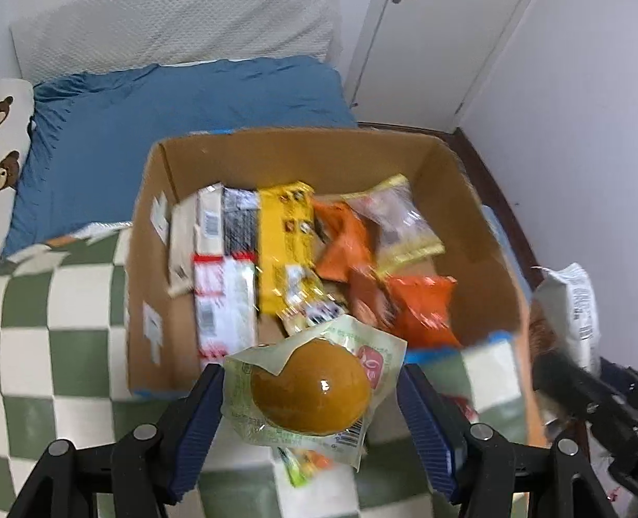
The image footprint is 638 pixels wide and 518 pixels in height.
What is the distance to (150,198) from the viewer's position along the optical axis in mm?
280

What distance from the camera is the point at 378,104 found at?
1.80m

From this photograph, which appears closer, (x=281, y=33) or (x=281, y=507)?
(x=281, y=507)

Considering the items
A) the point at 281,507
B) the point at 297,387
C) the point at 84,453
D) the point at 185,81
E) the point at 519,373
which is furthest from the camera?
the point at 185,81

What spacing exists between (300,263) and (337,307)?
2.28 inches

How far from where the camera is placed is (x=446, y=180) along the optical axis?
0.36 m

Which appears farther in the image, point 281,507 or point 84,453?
point 281,507

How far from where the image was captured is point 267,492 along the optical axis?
24.6 centimetres

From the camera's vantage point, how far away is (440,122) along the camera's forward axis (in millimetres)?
2014

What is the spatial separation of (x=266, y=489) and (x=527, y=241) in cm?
193.5

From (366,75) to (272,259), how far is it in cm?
167.8

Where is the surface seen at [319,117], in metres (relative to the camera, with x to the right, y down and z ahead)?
(0.004, -0.511, 1.065)

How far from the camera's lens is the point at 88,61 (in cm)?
95.4

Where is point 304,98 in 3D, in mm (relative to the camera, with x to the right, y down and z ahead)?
(-50, -617, 1112)

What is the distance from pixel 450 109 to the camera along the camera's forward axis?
190.9 cm

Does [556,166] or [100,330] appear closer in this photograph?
[100,330]

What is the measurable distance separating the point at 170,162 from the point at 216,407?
29.6cm

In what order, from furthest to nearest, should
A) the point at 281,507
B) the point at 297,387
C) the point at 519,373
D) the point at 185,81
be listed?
the point at 185,81 > the point at 519,373 > the point at 281,507 > the point at 297,387

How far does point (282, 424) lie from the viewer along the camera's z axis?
0.10m

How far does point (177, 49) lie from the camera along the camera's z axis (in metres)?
1.10

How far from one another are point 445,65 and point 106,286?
2.02 metres

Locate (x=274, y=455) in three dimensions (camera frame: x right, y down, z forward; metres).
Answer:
(-0.042, 0.190, 0.264)

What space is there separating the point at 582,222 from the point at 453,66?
1.16 m
